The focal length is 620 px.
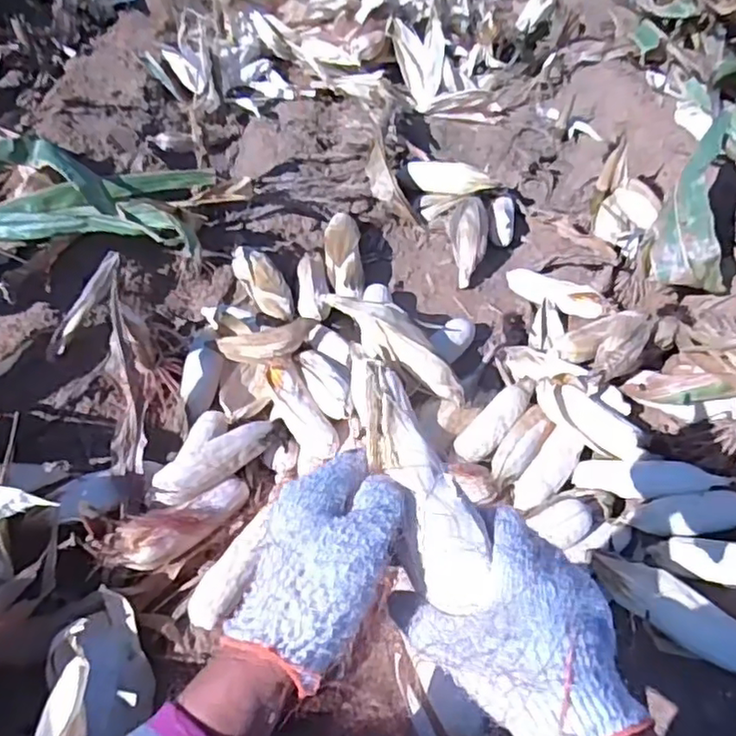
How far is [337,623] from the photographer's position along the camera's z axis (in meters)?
0.297

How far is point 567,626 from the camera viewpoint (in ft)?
1.051

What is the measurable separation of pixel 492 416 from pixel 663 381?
0.271 meters

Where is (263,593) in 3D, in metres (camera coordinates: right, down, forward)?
(-0.051, 0.110, 0.304)

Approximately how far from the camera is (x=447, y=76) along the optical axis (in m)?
1.599

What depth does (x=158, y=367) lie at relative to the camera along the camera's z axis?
1000 millimetres

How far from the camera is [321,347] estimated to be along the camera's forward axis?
40.75 inches

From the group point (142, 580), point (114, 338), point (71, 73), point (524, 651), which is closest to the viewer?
point (524, 651)

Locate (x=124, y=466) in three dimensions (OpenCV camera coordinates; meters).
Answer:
(-0.329, 0.134, 0.843)

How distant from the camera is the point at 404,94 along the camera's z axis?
159.5 centimetres

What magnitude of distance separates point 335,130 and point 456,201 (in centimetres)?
44.4

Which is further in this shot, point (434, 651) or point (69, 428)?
point (69, 428)

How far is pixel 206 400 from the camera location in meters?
0.974

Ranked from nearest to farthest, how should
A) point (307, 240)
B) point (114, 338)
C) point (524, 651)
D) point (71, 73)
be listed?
point (524, 651), point (114, 338), point (307, 240), point (71, 73)

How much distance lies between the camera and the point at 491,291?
119.8cm

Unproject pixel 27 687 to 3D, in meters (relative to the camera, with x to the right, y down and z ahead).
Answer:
(-0.397, 0.372, 0.726)

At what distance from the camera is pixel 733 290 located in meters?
1.071

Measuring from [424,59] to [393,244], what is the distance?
62.1 centimetres

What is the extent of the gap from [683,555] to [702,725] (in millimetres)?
196

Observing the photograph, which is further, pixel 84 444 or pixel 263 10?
pixel 263 10

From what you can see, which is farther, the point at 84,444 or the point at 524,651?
the point at 84,444

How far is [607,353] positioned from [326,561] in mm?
769

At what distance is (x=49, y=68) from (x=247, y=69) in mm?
498
